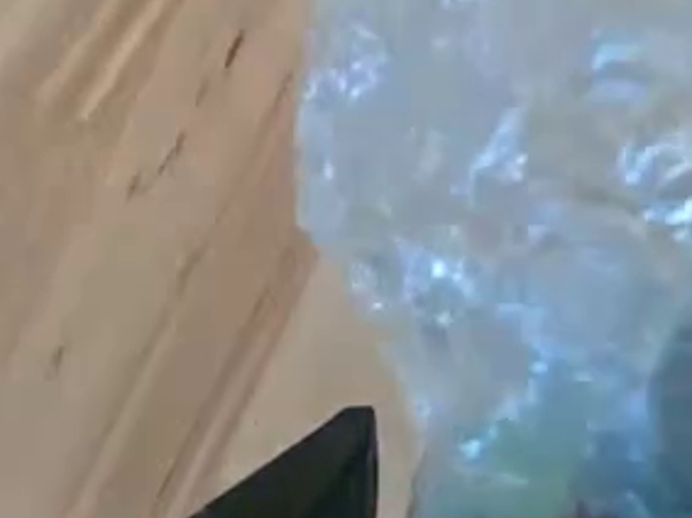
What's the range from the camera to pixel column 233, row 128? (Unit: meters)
0.149 m
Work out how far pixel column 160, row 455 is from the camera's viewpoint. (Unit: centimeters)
13.7 cm
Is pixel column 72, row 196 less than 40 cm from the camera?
yes
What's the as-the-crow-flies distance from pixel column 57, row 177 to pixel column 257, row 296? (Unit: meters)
0.040 m
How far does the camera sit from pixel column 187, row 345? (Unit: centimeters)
14.1 cm
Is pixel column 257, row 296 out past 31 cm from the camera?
no
